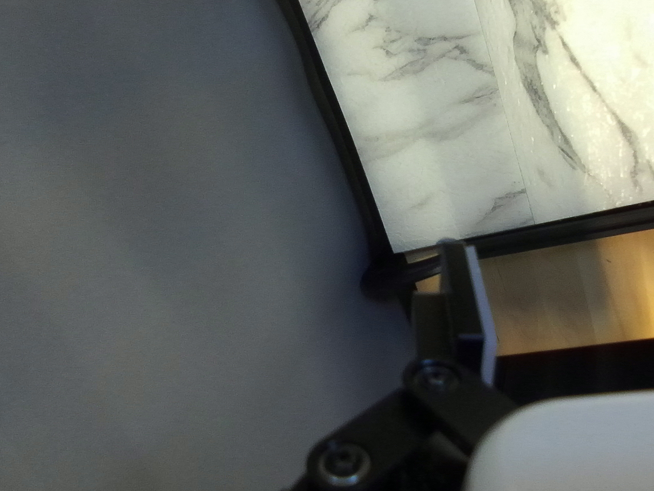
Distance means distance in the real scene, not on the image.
Work out how far pixel (122, 53) is from pixel (267, 90). Reply in plain English.
As the crow flies, pixel (122, 53) to pixel (267, 90) is 16.2 cm.
Which of these is closer to the viewer: pixel (261, 160) or pixel (459, 416)? Reply in plain English.
Checking pixel (261, 160) against pixel (459, 416), the one with less depth is pixel (459, 416).
What's the depth to pixel (122, 53)? Reply in plain English.
Pixel (122, 53) sits 40.4 cm from the camera.
Tell me which of pixel (267, 90) and pixel (327, 462) is more distant from the lens. Reply in plain English.
Of pixel (267, 90) and pixel (327, 462), the more remote from the camera is pixel (267, 90).
Let me know whether pixel (304, 152) is farther from the camera than 80 cm. Write 1 for yes and 0 for no.
0
how far pixel (304, 152) from pixel (261, 160)
Reply in plain English.
Pixel (261, 160) lies at a distance from pixel (304, 152) of about 7.6 cm.
In the actual world, pixel (620, 174) is how far from pixel (327, 462)? Reply in plain English.
As the crow flies, pixel (620, 174) to pixel (327, 462) is 51.7 cm.
